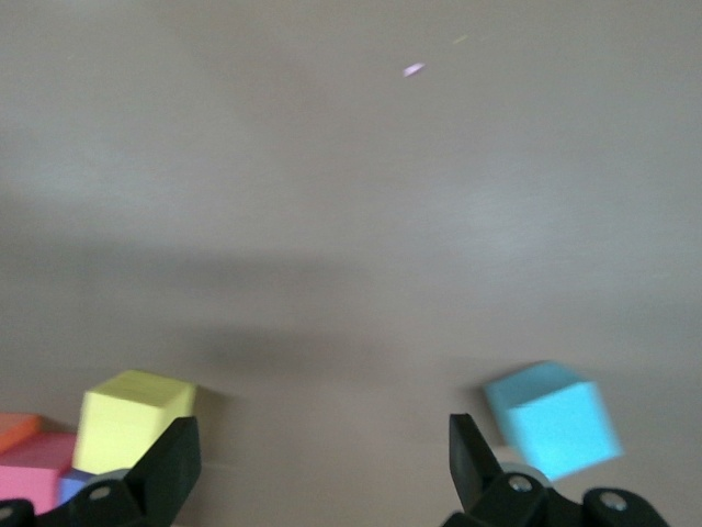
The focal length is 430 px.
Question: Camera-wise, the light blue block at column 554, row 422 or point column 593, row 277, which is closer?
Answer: the light blue block at column 554, row 422

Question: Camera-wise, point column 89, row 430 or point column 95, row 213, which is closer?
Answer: point column 89, row 430

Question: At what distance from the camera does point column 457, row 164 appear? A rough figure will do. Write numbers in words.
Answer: fourteen inches

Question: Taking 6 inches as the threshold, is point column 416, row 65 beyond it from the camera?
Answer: yes

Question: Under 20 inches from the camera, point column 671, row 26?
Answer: yes

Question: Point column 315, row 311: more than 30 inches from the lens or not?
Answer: no

